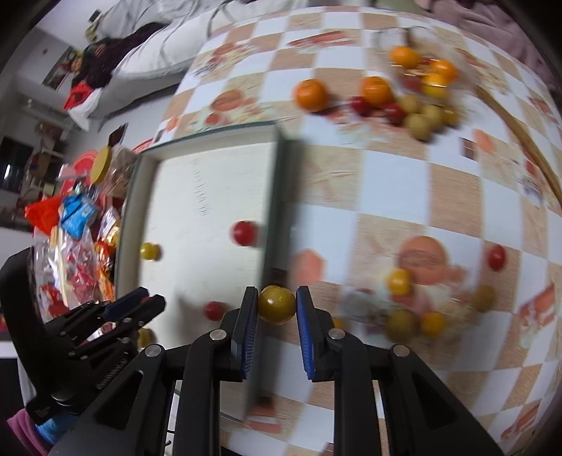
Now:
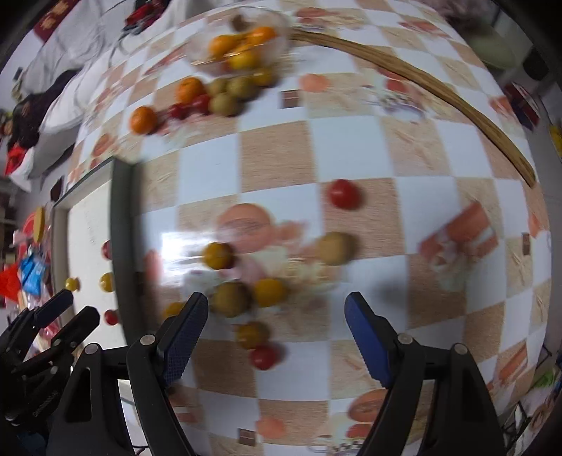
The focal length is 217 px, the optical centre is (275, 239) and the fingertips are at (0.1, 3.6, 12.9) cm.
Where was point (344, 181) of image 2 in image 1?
[500, 247]
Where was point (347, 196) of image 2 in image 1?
[499, 260]
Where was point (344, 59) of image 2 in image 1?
[501, 125]
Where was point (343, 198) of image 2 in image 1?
[500, 261]
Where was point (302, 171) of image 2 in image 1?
[474, 224]
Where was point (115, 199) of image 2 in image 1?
[276, 173]
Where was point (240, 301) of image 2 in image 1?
[413, 330]
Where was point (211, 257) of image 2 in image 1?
[402, 283]
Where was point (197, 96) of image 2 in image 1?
[391, 103]
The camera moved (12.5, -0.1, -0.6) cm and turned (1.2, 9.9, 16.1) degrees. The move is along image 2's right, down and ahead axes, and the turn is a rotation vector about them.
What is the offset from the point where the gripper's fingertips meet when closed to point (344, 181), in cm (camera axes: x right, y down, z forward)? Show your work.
In image 1: (500, 247)
Lens distortion: too large to triangulate
Depth ~ 14.7 cm
Right of the camera ~ 5.0 cm
Down from the camera ~ -4.2 cm
Offset = (right, down, depth) - fingertips = (5.0, -4.2, 14.7) - (0.1, 3.6, 12.9) = (4.9, -7.8, 1.8) cm
Between the fingers? no
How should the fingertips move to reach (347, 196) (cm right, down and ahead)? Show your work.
In image 1: (499, 260)
Lens distortion: too large to triangulate
Depth ~ 14.5 cm
Right of the camera ~ 5.0 cm
Down from the camera ~ -3.0 cm
Offset = (right, down, depth) - fingertips = (5.0, -3.0, 14.5) - (0.1, 3.6, 12.9) = (4.9, -6.6, 1.6) cm
Between the fingers? no
